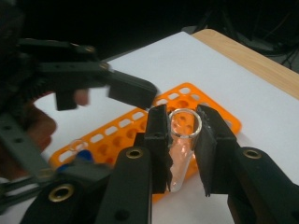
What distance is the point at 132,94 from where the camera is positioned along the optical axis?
167mm

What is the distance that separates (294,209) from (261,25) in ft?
5.195

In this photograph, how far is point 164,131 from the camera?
0.256ft

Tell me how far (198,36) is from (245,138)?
0.362 meters

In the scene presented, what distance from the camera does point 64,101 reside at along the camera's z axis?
181mm

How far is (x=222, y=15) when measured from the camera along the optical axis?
1.392 m

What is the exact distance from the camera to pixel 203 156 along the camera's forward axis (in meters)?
0.083

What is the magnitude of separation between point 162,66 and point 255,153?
0.410 meters

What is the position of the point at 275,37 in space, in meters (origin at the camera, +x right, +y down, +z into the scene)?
(0.872, -0.512, 1.340)

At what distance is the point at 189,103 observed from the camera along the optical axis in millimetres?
311

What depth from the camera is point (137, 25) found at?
3.513 feet

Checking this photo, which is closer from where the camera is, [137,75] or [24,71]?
[24,71]

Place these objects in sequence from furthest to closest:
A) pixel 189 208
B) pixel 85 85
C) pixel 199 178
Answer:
pixel 199 178 > pixel 189 208 > pixel 85 85

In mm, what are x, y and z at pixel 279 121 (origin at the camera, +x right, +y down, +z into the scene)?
(216, 16, 326)

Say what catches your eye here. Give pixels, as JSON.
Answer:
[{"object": "clear glass test tube", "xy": [181, 144]}]

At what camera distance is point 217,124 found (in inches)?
3.22

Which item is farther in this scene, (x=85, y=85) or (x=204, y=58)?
(x=204, y=58)

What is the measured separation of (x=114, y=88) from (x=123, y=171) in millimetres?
113
